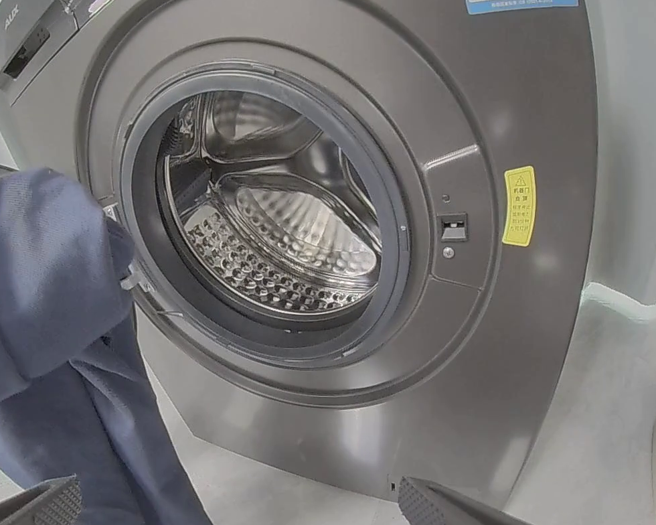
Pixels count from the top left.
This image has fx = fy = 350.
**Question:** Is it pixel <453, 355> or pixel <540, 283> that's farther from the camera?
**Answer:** pixel <453, 355>

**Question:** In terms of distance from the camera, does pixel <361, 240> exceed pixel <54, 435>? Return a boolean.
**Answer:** true

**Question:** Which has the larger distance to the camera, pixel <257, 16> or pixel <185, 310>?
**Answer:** pixel <185, 310>

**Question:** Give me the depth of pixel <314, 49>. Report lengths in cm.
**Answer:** about 23.1 cm

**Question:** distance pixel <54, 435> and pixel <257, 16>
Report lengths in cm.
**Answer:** about 32.7 cm

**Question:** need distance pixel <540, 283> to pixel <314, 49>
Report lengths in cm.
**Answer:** about 23.2 cm

